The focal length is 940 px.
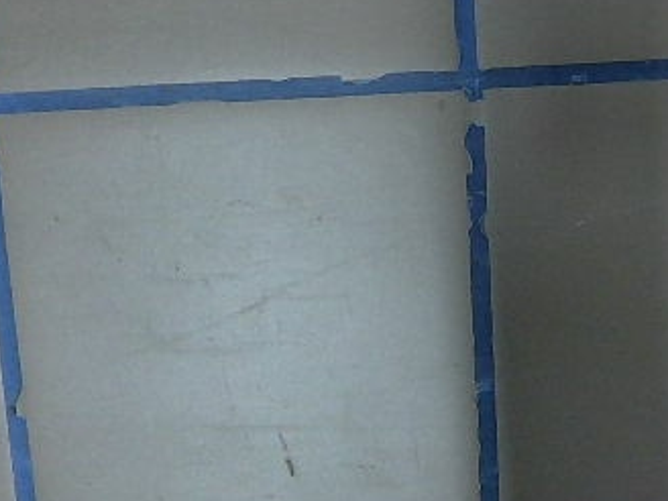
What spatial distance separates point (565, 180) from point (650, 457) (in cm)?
15.3

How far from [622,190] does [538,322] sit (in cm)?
7.9

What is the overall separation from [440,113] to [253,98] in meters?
0.092

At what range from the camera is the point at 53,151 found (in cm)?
48.2

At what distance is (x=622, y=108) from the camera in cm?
44.8

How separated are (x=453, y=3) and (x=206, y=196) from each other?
0.507 feet

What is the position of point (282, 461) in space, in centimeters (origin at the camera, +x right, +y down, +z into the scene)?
(-2.6, 10.9, 50.3)

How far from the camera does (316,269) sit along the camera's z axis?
1.577 ft

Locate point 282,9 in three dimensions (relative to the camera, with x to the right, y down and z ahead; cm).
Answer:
(-2.5, -11.6, 45.6)

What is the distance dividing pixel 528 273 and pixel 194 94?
0.616 feet

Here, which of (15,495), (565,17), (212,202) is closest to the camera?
(565,17)

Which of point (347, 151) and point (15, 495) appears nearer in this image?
point (347, 151)

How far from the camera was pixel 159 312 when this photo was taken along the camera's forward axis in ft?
1.619

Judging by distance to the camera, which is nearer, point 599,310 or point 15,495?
point 599,310

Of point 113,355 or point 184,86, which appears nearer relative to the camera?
point 184,86

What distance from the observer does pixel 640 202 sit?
457mm

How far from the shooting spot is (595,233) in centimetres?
46.2

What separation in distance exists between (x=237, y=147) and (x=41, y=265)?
116mm

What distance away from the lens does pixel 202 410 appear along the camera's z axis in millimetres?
502

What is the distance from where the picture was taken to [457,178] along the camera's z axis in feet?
1.522

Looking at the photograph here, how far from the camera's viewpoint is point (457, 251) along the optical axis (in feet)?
1.546

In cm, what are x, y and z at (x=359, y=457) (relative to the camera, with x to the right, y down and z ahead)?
(1.4, 10.7, 49.8)

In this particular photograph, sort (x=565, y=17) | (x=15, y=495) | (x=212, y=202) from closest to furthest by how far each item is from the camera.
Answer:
(x=565, y=17), (x=212, y=202), (x=15, y=495)
